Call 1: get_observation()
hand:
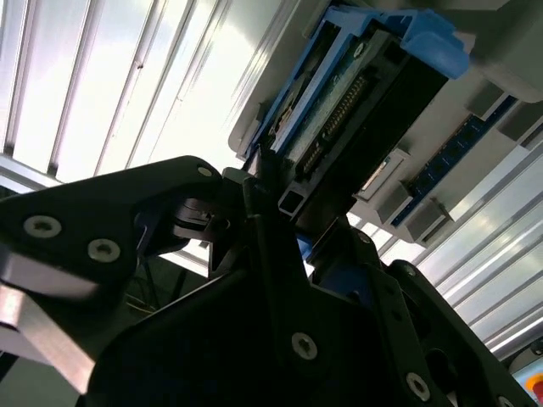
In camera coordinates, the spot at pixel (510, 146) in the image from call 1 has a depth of 274 mm.
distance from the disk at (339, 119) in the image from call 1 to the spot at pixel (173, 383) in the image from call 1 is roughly 95 mm
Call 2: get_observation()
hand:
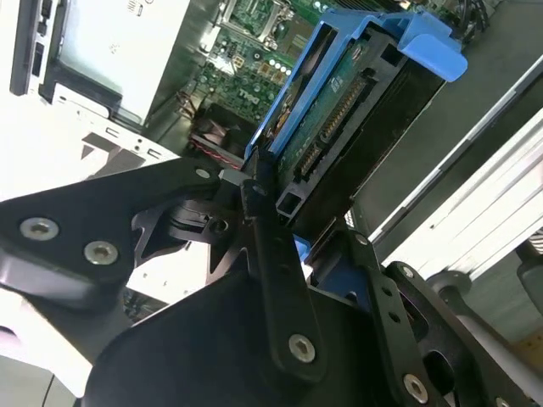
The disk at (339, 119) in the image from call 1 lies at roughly 118 mm from the camera.
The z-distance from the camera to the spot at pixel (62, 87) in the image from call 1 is 274 mm.
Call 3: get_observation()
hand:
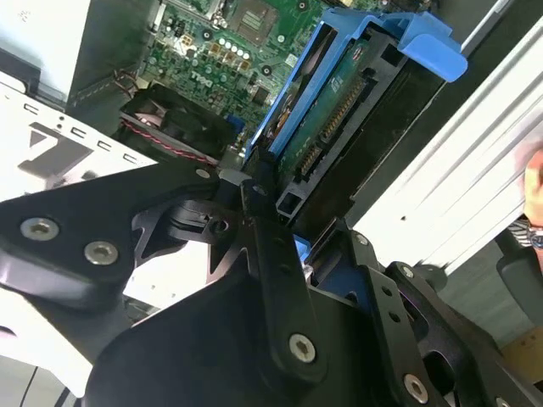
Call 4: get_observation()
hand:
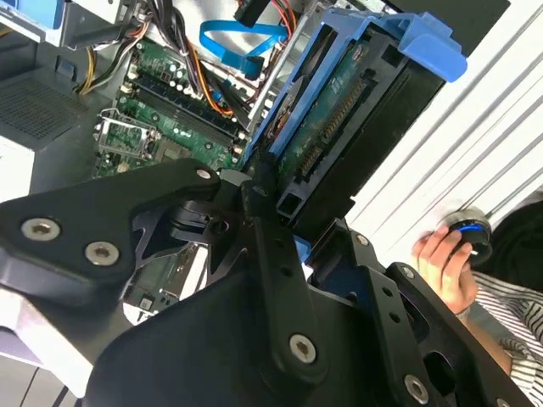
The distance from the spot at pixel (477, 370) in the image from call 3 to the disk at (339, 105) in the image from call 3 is 90 mm.
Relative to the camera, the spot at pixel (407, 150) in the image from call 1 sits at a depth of 279 mm.
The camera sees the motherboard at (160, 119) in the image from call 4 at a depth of 427 mm.
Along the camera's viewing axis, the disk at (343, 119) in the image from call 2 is 120 mm out.
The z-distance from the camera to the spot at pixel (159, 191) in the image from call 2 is 96 mm.
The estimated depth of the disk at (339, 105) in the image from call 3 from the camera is 120 mm.
